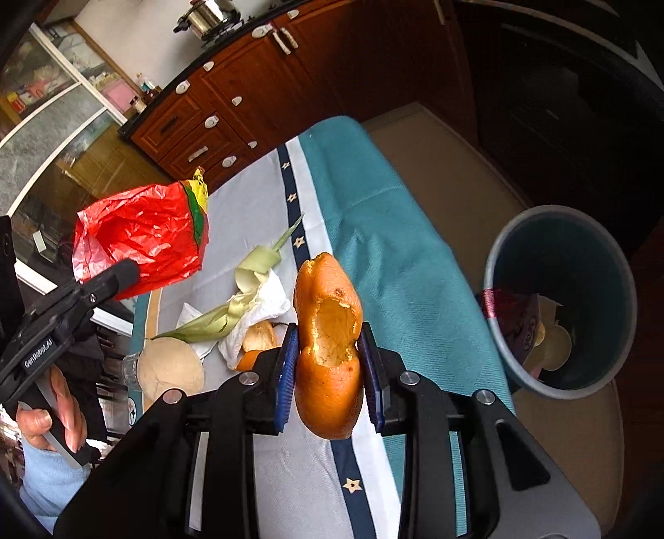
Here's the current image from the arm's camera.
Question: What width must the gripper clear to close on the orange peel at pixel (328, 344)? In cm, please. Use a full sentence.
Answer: The true width of the orange peel at pixel (328, 344) is 2.4 cm.

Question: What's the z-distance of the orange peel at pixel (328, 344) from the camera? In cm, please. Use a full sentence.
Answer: The orange peel at pixel (328, 344) lies at roughly 10.1 cm from the camera.

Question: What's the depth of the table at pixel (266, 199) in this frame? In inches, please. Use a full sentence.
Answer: The estimated depth of the table at pixel (266, 199) from the camera is 15.3 in.

